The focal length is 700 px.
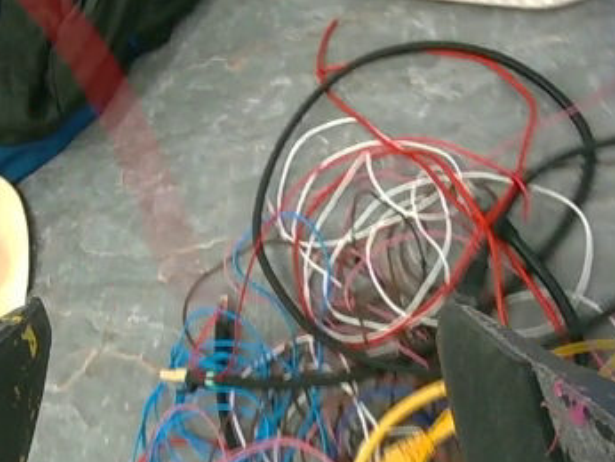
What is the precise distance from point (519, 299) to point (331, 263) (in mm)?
118

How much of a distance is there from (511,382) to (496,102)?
1.201 ft

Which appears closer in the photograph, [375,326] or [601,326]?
[601,326]

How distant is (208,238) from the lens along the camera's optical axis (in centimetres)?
51.2

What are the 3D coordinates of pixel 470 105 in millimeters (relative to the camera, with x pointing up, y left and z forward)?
(82, -105, 461)

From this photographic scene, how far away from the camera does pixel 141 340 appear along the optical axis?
0.495 m

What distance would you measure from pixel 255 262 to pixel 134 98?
249 millimetres

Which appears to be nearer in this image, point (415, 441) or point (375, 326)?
point (415, 441)

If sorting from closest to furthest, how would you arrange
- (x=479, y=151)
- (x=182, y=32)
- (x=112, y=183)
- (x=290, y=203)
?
(x=479, y=151)
(x=290, y=203)
(x=112, y=183)
(x=182, y=32)

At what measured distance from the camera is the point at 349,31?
1.796 ft

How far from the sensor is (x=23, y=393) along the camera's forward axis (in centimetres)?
12.9

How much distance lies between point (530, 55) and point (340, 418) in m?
0.259

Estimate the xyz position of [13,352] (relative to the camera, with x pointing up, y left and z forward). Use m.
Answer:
(-0.022, 0.054, 0.124)

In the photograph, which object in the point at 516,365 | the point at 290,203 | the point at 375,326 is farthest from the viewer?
the point at 290,203

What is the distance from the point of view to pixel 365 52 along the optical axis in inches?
20.79

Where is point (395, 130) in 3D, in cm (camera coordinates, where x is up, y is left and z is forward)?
(6.8, -5.9, 47.9)

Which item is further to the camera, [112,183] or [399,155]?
[112,183]

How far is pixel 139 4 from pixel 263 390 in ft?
1.246

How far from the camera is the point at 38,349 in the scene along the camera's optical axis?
0.138m

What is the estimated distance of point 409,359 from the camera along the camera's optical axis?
0.380 metres

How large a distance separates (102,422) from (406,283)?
234mm

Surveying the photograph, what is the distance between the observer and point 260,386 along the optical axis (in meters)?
0.408

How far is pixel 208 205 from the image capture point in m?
0.528
